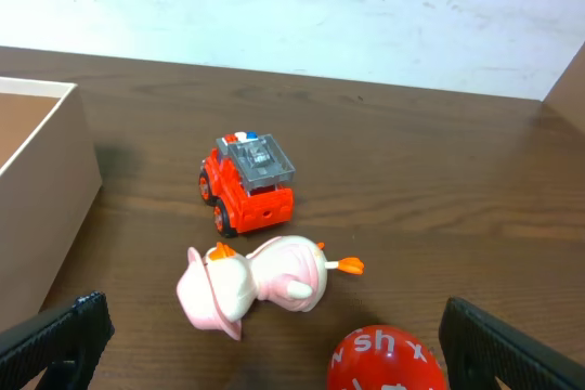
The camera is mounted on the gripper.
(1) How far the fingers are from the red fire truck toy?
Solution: Approximately 18.0 centimetres
